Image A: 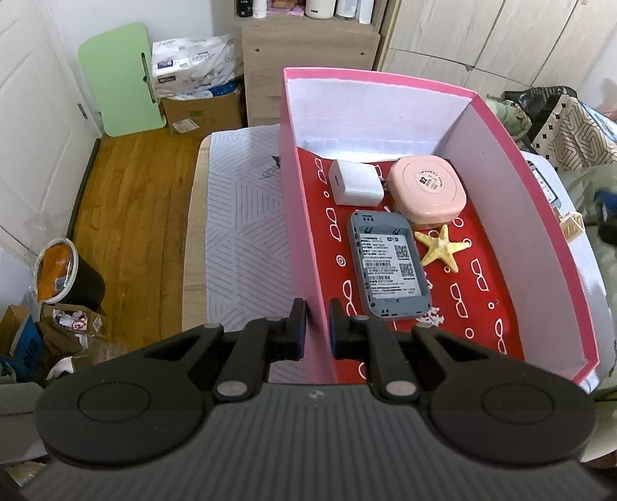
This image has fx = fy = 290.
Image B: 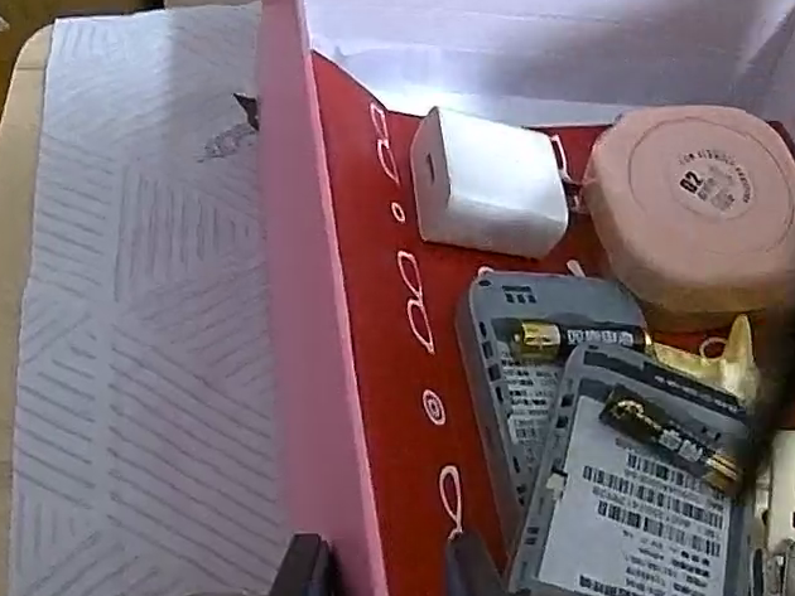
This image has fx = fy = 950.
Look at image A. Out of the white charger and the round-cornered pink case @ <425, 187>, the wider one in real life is the round-cornered pink case.
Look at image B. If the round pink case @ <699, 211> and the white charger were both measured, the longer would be the round pink case.
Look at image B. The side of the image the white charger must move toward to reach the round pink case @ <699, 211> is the right.
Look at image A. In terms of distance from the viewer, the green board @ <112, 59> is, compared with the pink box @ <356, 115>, farther.
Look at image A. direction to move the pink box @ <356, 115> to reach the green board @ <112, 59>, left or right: left
